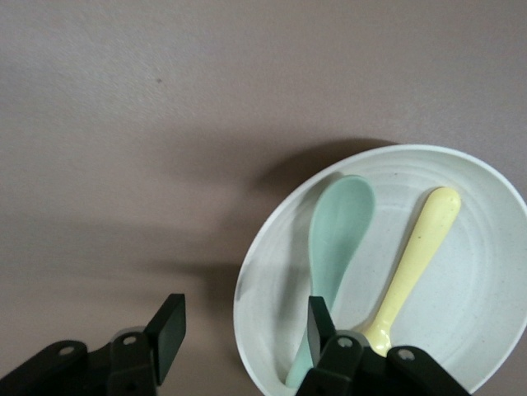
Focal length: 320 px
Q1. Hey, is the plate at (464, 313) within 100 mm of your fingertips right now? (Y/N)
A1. N

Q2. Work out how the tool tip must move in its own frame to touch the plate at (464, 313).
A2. 159 mm right; 28 mm down; 71 mm forward

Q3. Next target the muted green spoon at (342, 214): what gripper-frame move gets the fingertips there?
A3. 57 mm right; 52 mm up; 35 mm forward

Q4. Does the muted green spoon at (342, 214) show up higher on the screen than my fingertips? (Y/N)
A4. Y

